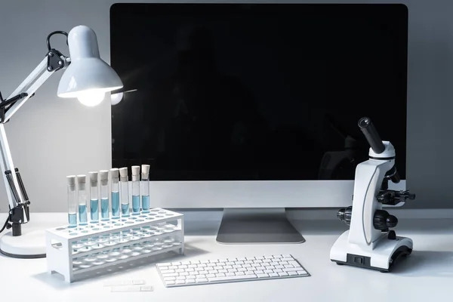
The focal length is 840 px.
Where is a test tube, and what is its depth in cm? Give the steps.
Pixel: (72, 201)
Edge pixels: (71, 175), (72, 226)
Apparent span = √((72 - 71)² + (226 - 175)²) = 51 px
Actual span ≈ 9.8 cm
Depth = focal length · actual span / apparent span = 840 · 9.8 / 51 = 161.4 cm
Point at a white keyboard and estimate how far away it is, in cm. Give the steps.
Pixel: (230, 269)
Edge pixels: (159, 274), (303, 266)
Apparent span = √((303 - 159)² + (274 - 266)²) = 144 px
Actual span ≈ 26.1 cm
Depth = focal length · actual span / apparent span = 840 · 26.1 / 144 = 152.2 cm
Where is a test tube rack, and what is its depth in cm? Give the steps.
Pixel: (112, 241)
Edge pixels: (47, 257), (183, 226)
Apparent span = √((183 - 47)² + (257 - 226)²) = 139 px
Actual span ≈ 26.1 cm
Depth = focal length · actual span / apparent span = 840 · 26.1 / 139 = 157.7 cm
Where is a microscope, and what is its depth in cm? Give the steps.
Pixel: (369, 211)
Edge pixels: (368, 268), (369, 118)
Apparent span = √((369 - 368)² + (268 - 118)²) = 150 px
Actual span ≈ 28.1 cm
Depth = focal length · actual span / apparent span = 840 · 28.1 / 150 = 157.4 cm
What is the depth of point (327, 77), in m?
1.792
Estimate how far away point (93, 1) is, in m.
1.960
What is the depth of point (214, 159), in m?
1.796
